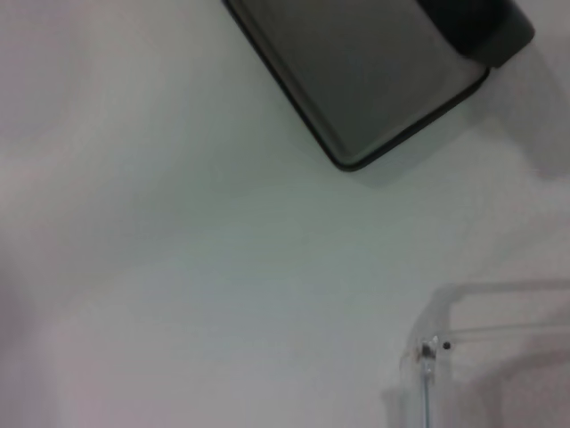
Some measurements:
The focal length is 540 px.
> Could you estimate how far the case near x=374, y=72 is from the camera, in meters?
0.217
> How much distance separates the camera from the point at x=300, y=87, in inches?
8.7
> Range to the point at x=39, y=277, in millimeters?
237
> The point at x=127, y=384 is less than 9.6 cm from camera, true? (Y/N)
N
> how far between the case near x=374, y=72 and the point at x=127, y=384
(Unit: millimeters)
165
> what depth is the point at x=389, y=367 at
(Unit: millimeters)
216
